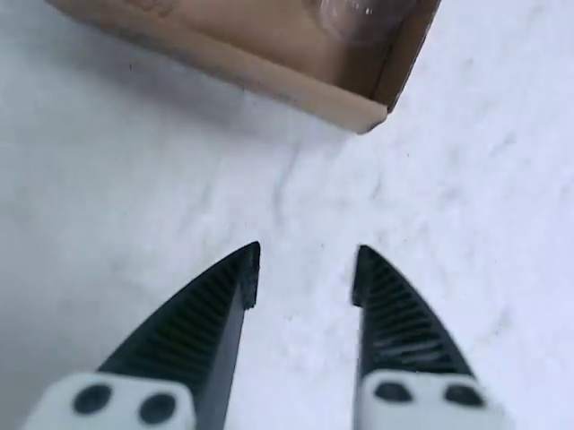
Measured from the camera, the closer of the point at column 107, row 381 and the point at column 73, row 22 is the point at column 107, row 381.
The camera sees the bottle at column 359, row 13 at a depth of 21.5 centimeters.
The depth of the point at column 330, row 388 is 21.7 centimeters.
